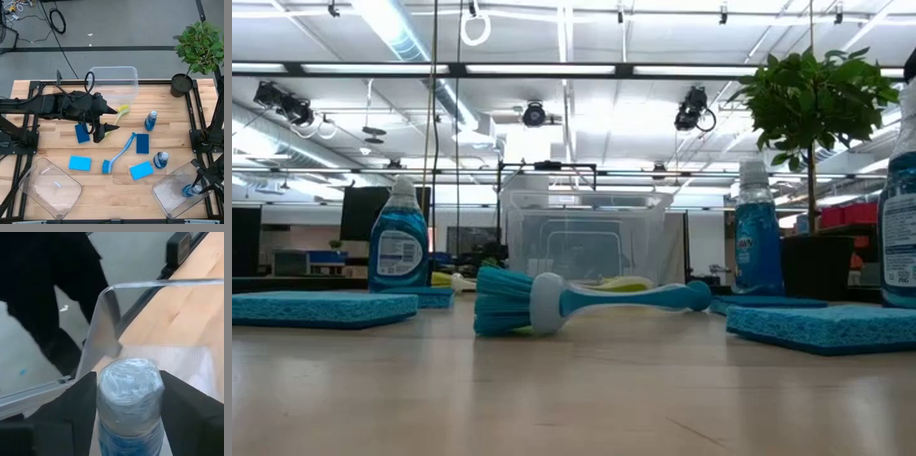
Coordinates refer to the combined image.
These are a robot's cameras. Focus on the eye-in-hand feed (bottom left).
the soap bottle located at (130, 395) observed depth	0.084 m
